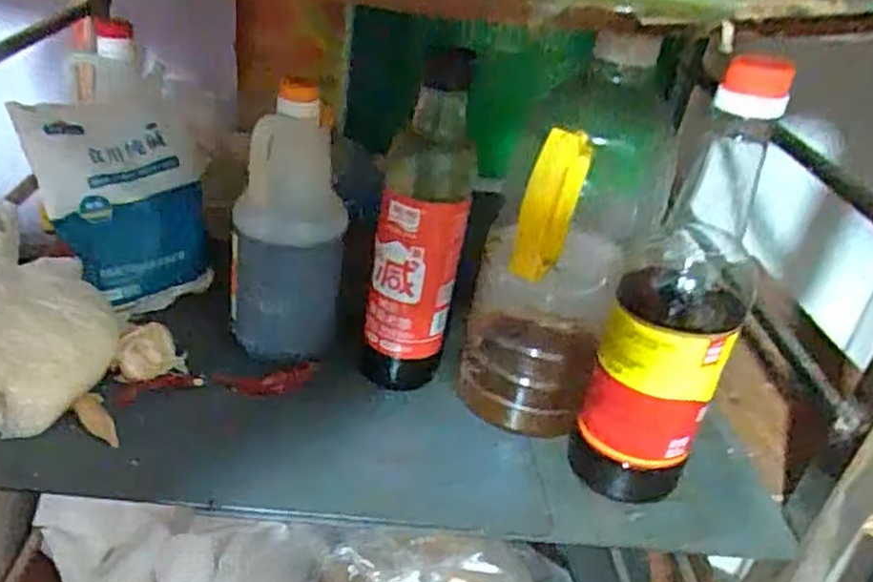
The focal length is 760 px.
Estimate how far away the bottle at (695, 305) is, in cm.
47.2
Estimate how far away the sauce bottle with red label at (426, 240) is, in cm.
55.9
